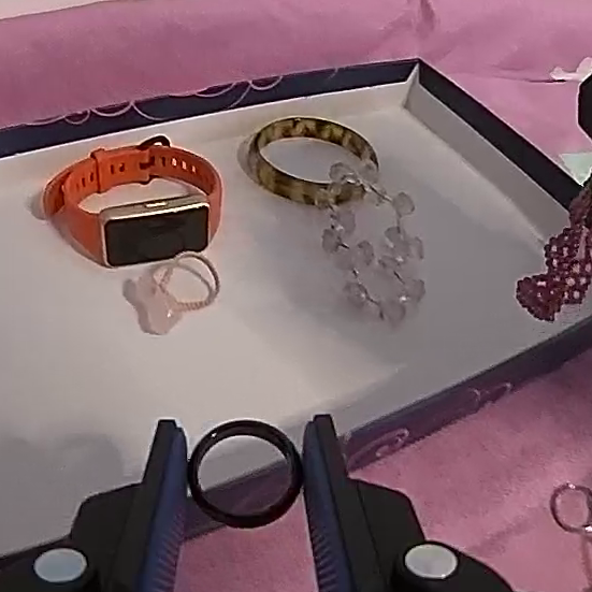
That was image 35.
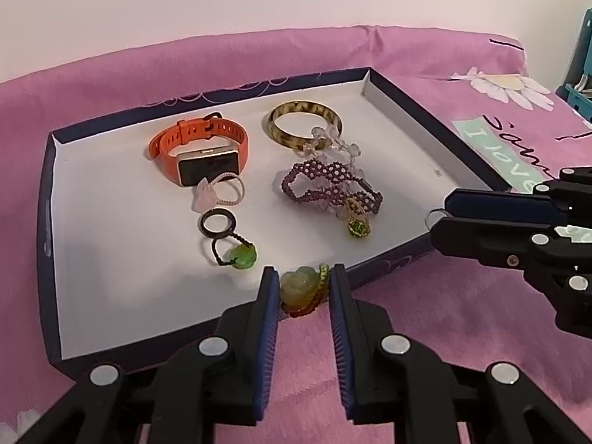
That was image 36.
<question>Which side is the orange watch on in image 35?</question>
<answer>Left.</answer>
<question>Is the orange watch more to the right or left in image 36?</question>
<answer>Left.</answer>
